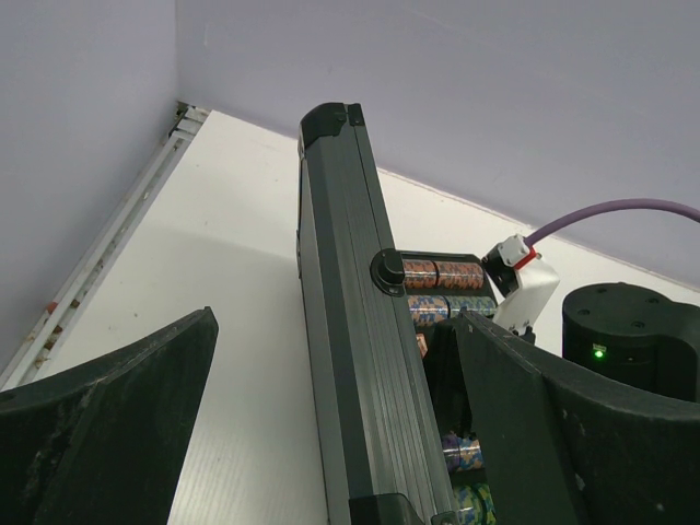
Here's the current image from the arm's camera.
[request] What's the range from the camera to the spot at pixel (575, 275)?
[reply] Around 71.5 cm.
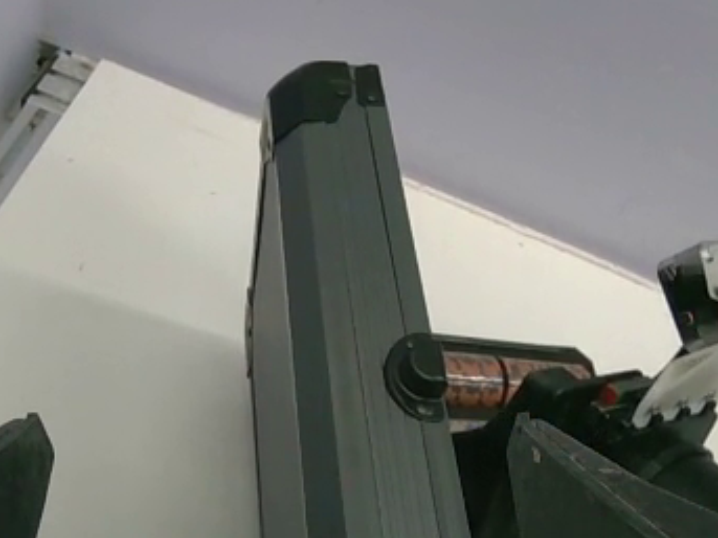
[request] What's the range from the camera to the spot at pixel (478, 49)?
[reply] Around 64.1 cm.
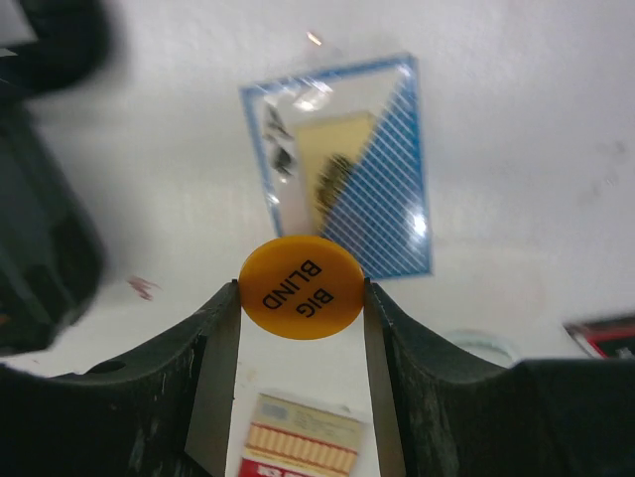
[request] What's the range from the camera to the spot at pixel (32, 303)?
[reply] Around 15.8 cm.
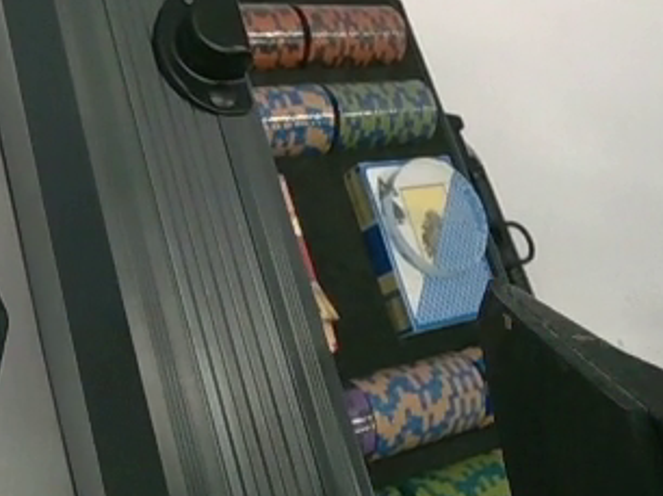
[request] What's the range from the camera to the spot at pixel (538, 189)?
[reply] Around 59.5 cm.
